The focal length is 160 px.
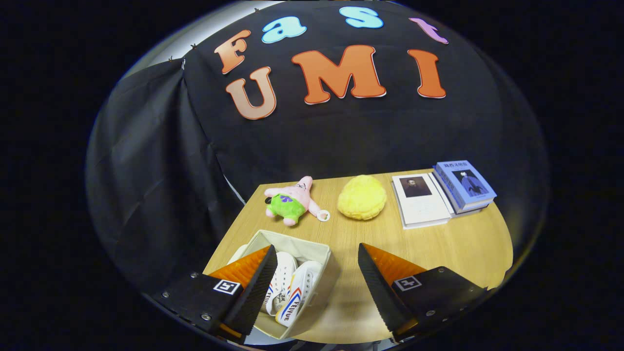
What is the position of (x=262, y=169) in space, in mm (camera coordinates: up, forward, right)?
(86, 941, -336)

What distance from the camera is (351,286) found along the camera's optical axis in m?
0.31

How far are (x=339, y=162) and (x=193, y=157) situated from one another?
861mm

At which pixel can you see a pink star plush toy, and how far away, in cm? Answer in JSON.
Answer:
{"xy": [291, 200], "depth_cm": 52.6}

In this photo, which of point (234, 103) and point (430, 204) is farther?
point (234, 103)

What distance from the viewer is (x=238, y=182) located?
1049mm

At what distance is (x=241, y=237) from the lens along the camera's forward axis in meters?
0.55

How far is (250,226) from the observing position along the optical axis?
595 mm

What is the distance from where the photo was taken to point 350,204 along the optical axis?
18.31 inches

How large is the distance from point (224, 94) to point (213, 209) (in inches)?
32.47

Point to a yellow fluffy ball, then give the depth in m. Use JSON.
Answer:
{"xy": [362, 197], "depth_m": 0.457}

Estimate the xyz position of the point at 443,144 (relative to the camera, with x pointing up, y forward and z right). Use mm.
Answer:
(216, 585, 625)

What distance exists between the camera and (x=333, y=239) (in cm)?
46.1

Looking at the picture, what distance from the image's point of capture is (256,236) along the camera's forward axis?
1.142 ft

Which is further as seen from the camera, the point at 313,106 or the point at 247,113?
the point at 247,113

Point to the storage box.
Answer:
(292,287)

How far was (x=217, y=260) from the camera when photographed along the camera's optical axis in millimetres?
451

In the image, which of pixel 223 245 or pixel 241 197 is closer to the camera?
pixel 223 245

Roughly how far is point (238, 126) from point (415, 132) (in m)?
0.93

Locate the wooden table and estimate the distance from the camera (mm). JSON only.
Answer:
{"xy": [438, 248], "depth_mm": 317}

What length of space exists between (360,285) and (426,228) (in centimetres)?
28.3
